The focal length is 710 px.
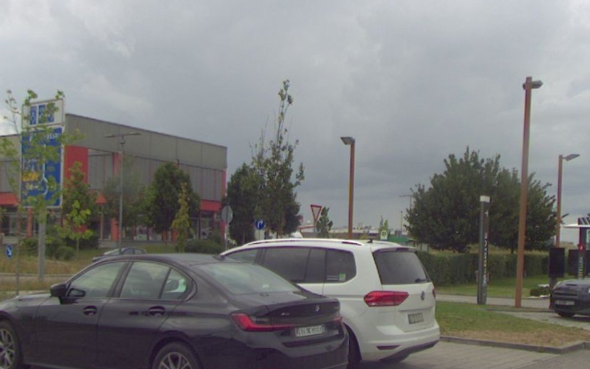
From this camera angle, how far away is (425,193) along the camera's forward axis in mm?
36519

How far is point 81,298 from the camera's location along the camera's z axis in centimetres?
742

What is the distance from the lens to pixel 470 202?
3494 centimetres

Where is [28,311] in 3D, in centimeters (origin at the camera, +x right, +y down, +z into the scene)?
(-303, 138, 778)

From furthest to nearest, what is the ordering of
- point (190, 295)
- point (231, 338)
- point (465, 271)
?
point (465, 271)
point (190, 295)
point (231, 338)

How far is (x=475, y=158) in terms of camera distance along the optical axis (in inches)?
1462

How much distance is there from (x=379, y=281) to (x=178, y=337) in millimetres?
2696

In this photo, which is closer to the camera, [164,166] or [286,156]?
[286,156]

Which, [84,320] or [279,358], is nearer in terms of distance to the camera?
[279,358]

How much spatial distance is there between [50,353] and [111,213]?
165 feet

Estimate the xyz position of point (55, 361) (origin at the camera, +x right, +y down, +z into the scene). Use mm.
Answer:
(-2654, 1872, 7514)

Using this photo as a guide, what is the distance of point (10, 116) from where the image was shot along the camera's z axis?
14004 millimetres

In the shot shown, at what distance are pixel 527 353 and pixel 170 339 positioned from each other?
625 centimetres

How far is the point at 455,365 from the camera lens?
30.4 feet

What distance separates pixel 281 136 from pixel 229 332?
1521cm

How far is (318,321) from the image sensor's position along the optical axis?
22.2 feet

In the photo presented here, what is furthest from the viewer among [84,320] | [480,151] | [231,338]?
[480,151]

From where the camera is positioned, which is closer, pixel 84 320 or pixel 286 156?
pixel 84 320

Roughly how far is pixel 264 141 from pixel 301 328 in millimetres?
15424

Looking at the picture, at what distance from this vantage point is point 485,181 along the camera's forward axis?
3639 centimetres

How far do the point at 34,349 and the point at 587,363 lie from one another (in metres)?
7.25

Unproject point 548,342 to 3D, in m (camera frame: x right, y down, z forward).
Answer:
(4.08, 2.46, 11.46)

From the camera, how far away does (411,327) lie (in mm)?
8443
